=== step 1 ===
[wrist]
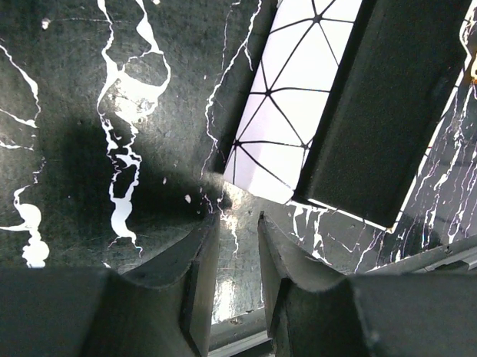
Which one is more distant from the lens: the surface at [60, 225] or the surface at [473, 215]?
The surface at [473, 215].
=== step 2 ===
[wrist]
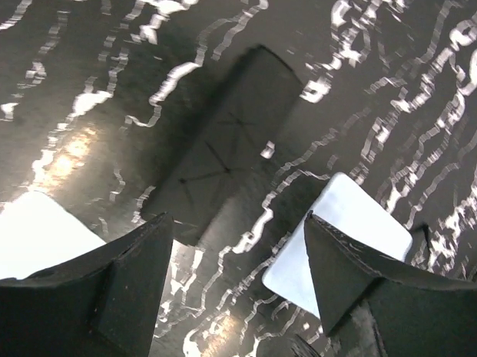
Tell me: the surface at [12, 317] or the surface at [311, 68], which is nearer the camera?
The surface at [12, 317].
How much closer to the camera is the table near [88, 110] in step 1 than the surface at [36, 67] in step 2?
0.102 m.
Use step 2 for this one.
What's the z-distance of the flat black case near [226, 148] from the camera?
Roughly 0.231 m.
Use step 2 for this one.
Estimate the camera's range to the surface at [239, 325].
Roughly 0.292 m.
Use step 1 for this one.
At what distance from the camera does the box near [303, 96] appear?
Roughly 0.124 m.
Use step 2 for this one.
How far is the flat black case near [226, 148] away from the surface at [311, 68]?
Roughly 0.119 m.
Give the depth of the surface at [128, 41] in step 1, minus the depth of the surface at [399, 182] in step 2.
-0.209 m.
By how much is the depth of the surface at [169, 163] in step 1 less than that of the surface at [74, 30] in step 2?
0.083 m.
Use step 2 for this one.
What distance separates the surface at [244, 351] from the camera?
Roughly 0.297 m.
